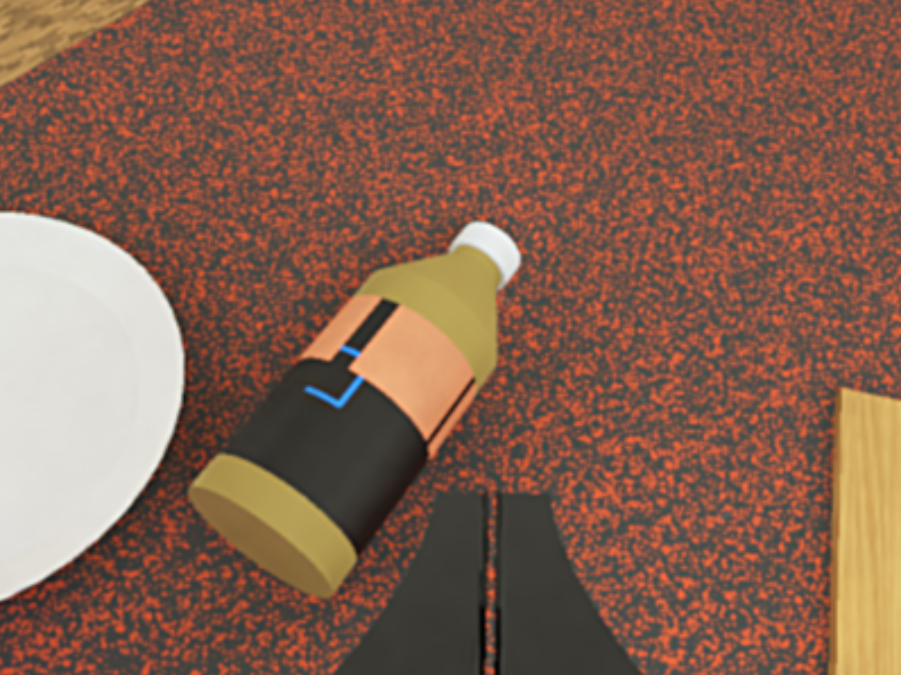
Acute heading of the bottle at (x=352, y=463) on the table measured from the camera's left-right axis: 58°
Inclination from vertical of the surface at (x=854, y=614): 90°
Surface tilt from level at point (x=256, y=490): 4°
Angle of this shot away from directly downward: 32°
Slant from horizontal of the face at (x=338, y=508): 44°
